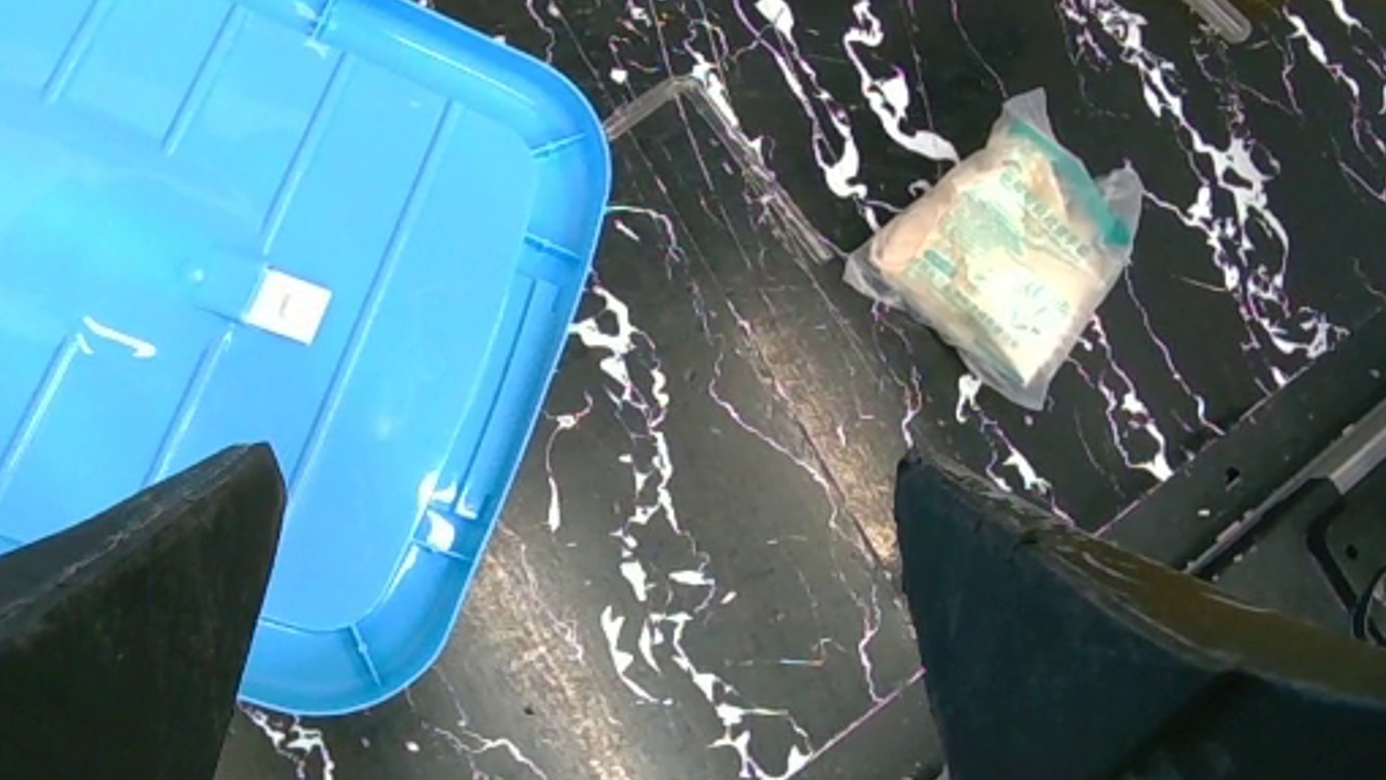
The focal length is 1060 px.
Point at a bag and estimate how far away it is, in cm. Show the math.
Location: (1015, 248)
Edge pixels: (943, 335), (1073, 157)
Apparent size = sqrt((1073 - 943)**2 + (335 - 157)**2) = 220 px
Actual size ~ 9.1 cm
Depth = focal length * actual size / apparent size = 1060 * 9.1 / 220 = 43.8 cm
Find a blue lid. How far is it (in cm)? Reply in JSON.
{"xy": [110, 188], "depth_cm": 34.8}
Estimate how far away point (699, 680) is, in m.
0.37
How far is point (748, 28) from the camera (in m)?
0.44
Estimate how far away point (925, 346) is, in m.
0.43
